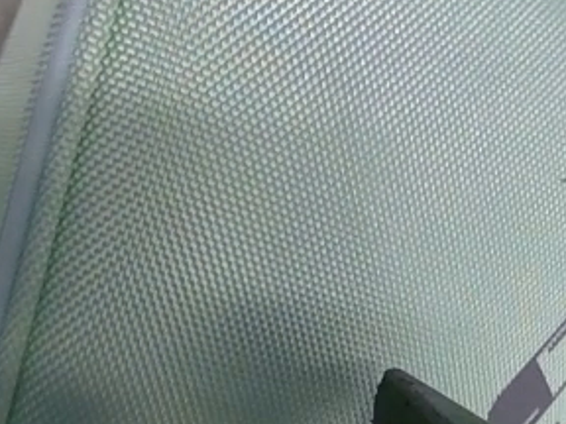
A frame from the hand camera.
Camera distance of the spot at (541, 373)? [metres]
~0.196 metres.

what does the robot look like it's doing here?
It seems to be moving in close to handle an item with a pale, textured surface.

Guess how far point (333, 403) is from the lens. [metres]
~0.160 metres.

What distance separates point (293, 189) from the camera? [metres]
~0.147 metres.

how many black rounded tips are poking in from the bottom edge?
Just one

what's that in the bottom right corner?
Purple diamond-shaped marking

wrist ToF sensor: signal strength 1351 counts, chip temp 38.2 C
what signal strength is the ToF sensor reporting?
The ToF signal strength is 1351 counts.

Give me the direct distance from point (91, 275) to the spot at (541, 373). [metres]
~0.121 metres.

